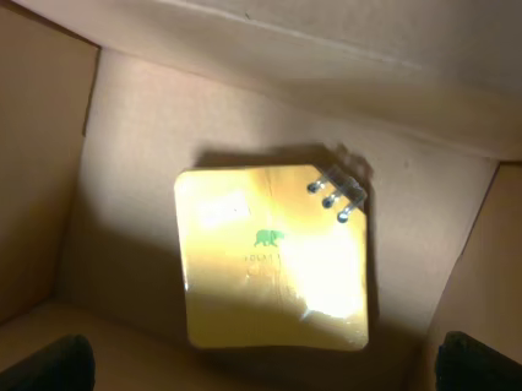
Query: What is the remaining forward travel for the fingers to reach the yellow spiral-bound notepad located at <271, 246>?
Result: Approximately 0.079m.
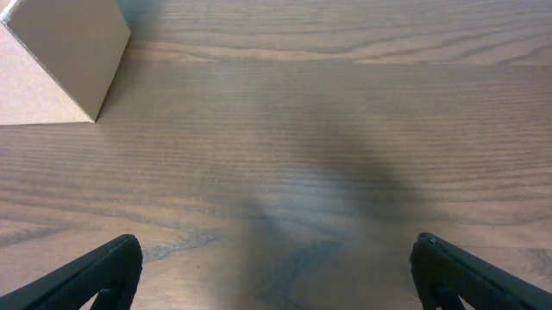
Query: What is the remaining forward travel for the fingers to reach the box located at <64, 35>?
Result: Approximately 0.158m.
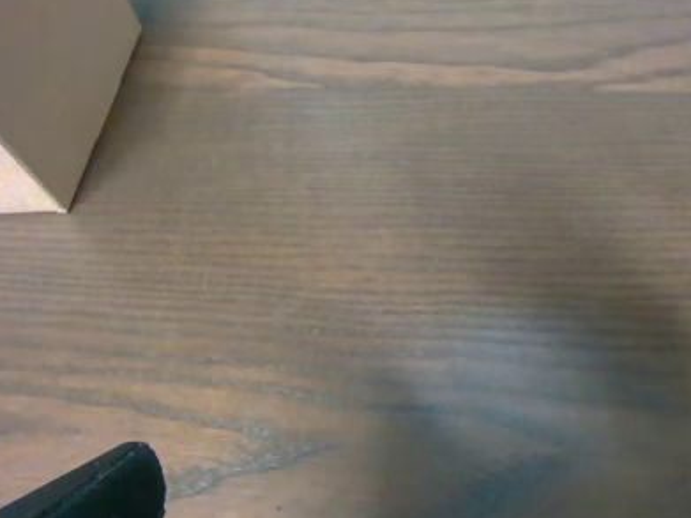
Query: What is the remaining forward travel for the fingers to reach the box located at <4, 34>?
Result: Approximately 0.158m.
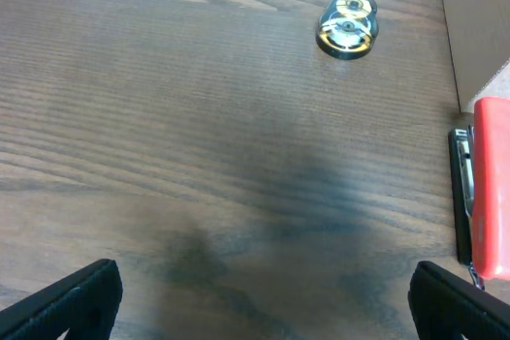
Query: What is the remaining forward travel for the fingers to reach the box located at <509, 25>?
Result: Approximately 0.130m.
